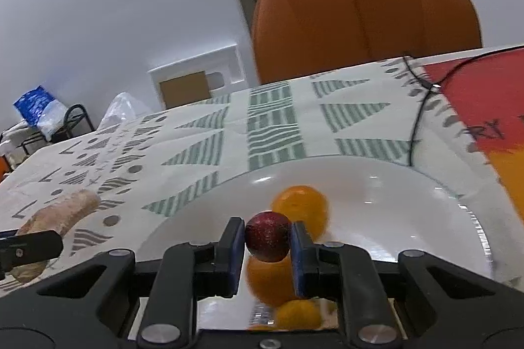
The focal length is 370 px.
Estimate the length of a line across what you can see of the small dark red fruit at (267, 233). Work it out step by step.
Actual size ≈ 1.9 cm
Edges: (267, 262), (268, 211)
Size in pixels = √((268 − 267)² + (262 − 211)²) = 51 px
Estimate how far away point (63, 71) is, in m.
1.801
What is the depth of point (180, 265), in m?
0.083
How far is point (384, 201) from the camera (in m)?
0.226
